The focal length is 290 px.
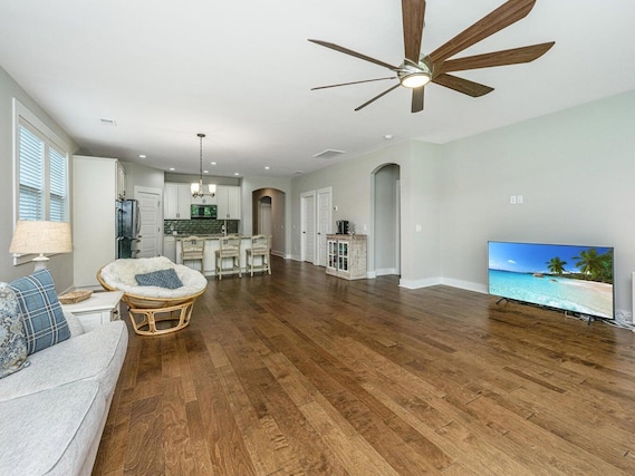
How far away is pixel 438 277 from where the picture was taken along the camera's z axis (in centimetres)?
562

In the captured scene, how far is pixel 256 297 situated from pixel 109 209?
9.91ft

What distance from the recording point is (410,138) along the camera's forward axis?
16.9ft

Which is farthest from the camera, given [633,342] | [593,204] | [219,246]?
[219,246]

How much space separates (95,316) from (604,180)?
222 inches

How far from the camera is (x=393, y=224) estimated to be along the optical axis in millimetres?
6806

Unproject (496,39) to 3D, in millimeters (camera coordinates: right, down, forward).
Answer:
(1459, -1622, 2314)

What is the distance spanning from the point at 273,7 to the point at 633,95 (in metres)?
4.14

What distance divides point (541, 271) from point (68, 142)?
7.39 meters

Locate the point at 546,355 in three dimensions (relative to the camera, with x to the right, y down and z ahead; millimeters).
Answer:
(2091, 1069, 2577)

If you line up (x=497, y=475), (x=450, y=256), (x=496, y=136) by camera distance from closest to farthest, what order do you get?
(x=497, y=475) < (x=496, y=136) < (x=450, y=256)

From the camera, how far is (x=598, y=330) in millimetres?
3149

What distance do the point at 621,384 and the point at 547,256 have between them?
6.15ft

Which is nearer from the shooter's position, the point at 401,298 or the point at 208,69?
the point at 208,69

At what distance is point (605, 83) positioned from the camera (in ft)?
10.0

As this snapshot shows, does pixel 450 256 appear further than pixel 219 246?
No

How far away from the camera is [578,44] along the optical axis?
2367 mm

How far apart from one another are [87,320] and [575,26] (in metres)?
4.46

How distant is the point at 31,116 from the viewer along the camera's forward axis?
3381 millimetres

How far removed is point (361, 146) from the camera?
18.6ft

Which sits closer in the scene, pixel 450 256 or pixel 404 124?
pixel 404 124

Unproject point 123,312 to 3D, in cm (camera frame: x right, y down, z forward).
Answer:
(-265, 102, 401)

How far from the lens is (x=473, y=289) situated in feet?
16.5
